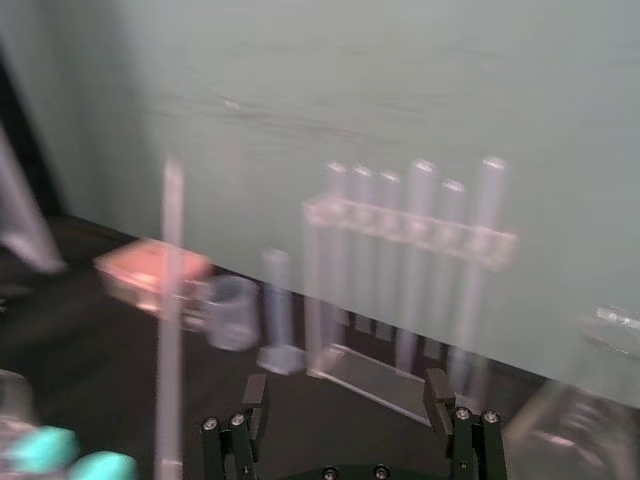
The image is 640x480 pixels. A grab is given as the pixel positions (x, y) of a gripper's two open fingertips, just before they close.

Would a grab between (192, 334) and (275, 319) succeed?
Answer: No

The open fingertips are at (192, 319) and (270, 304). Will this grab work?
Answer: Yes

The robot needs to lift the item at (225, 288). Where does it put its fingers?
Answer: [[197, 318], [264, 306]]

